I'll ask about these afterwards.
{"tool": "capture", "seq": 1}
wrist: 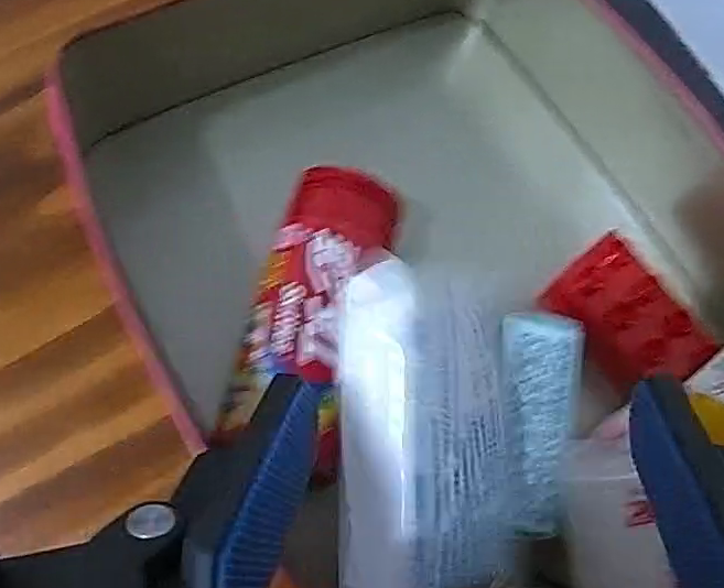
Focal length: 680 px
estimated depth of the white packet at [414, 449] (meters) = 0.146
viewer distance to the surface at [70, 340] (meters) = 0.198
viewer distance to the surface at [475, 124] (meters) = 0.252
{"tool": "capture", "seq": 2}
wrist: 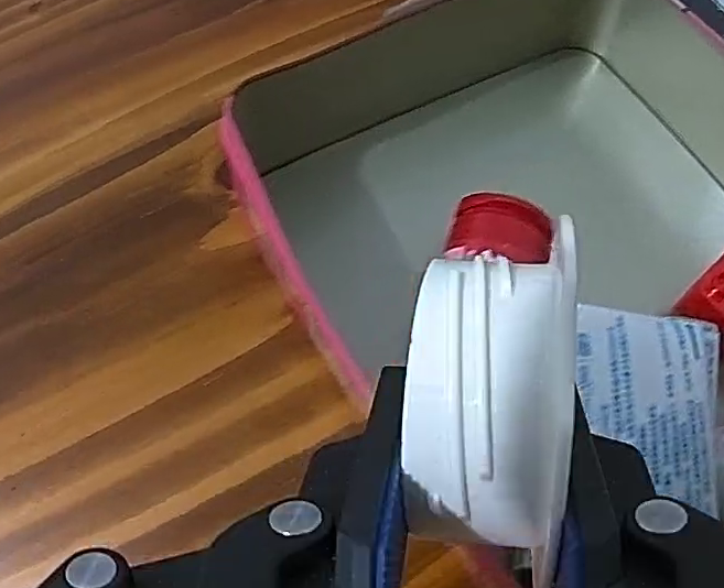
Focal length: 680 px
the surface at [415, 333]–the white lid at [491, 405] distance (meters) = 0.015
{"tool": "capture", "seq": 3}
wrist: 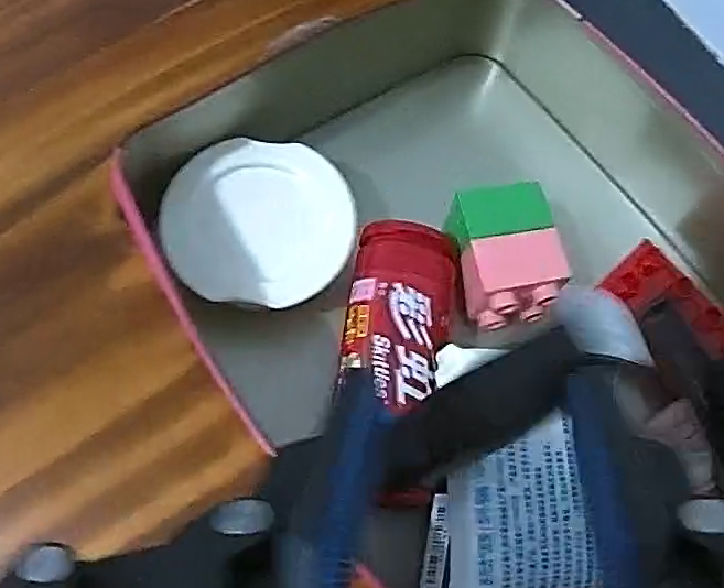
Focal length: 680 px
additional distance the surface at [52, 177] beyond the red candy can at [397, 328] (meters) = 0.047
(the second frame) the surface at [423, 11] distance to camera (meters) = 0.216
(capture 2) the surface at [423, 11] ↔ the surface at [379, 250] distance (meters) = 0.085
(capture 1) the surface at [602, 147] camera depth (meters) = 0.246
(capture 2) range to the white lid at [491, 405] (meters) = 0.090
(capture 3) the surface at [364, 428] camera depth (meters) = 0.104
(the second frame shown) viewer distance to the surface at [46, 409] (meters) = 0.213
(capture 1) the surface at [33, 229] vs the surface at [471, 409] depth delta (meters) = 0.053
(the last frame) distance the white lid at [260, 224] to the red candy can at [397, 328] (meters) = 0.061
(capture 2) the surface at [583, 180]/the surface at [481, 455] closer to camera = surface at [481, 455]
